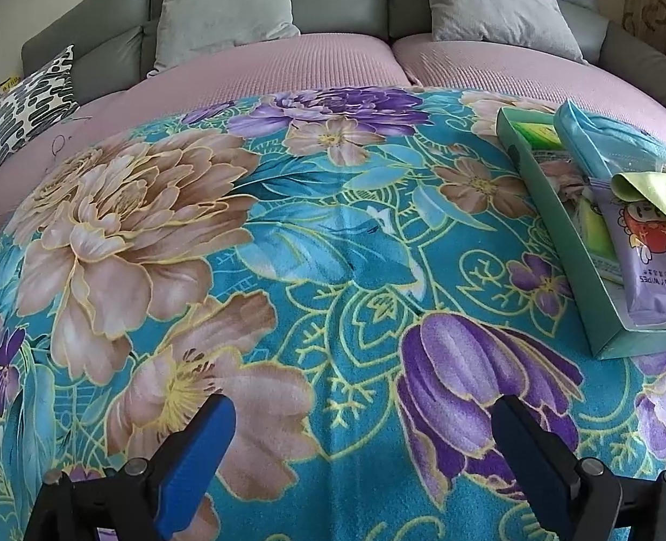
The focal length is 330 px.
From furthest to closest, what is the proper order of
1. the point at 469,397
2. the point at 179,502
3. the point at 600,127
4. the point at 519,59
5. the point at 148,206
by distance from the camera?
the point at 519,59 → the point at 148,206 → the point at 600,127 → the point at 469,397 → the point at 179,502

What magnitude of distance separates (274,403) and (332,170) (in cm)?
16.9

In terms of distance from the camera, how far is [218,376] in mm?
144

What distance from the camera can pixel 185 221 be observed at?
0.217 metres

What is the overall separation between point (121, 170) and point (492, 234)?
0.352m

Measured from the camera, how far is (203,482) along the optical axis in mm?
80

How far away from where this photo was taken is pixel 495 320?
14.7 centimetres

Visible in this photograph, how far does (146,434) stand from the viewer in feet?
0.413

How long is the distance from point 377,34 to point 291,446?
0.998 m

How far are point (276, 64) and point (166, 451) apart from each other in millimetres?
568

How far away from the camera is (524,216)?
0.189 meters

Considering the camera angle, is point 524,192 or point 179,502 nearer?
point 179,502

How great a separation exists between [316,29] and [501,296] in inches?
35.46

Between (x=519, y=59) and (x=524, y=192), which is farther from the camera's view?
(x=519, y=59)

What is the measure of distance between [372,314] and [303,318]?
3.3cm

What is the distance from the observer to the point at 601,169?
15.3 centimetres

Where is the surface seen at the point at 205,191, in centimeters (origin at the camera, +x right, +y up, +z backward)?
(-9.9, 6.3, -23.8)

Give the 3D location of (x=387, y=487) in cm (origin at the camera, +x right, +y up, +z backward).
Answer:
(2.0, -8.2, -10.5)

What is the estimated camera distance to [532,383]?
0.406ft

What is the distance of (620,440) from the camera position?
3.68 inches

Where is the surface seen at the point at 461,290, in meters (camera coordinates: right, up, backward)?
(0.066, -0.009, -0.160)

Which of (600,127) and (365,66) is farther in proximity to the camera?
(365,66)

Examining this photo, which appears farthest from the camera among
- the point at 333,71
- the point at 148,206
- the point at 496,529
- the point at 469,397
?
the point at 333,71
